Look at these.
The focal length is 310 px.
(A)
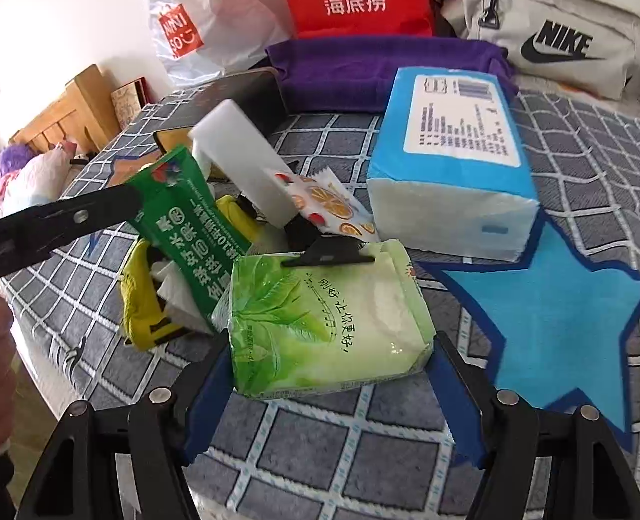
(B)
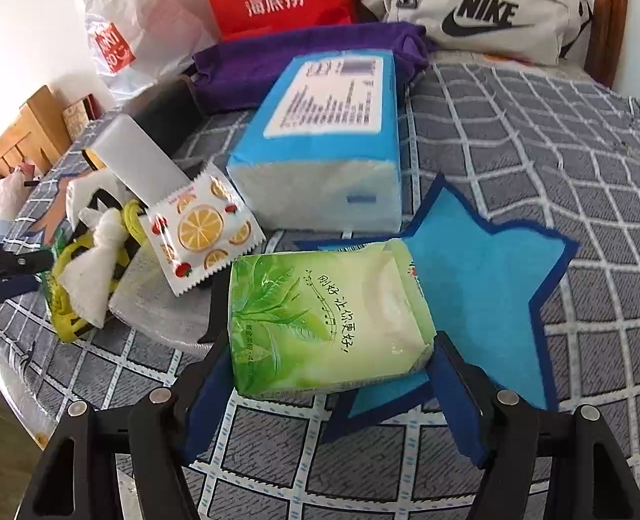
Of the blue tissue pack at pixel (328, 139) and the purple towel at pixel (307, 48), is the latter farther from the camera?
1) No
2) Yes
2

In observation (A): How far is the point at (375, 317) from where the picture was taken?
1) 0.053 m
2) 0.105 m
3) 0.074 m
2

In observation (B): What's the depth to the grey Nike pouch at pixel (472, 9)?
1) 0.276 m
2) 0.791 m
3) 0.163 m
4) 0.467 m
1

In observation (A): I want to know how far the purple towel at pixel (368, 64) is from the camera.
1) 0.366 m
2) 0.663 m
1

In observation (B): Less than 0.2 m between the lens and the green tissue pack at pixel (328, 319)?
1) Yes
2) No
1

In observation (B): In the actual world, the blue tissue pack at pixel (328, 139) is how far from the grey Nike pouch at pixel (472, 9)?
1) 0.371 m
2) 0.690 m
1

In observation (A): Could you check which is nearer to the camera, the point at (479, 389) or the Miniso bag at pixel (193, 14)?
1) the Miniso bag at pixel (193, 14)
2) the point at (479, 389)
2

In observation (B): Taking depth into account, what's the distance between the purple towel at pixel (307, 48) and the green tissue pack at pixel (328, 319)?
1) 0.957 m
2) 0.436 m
2

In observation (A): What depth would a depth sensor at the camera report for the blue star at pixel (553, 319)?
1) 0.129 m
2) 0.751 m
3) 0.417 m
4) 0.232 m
1

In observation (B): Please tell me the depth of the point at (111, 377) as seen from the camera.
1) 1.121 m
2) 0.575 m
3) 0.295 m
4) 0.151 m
4

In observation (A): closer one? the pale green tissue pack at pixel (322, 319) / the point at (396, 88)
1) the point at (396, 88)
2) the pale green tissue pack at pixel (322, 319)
2

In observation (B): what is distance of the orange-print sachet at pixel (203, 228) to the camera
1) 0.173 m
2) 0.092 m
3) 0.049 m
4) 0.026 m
1

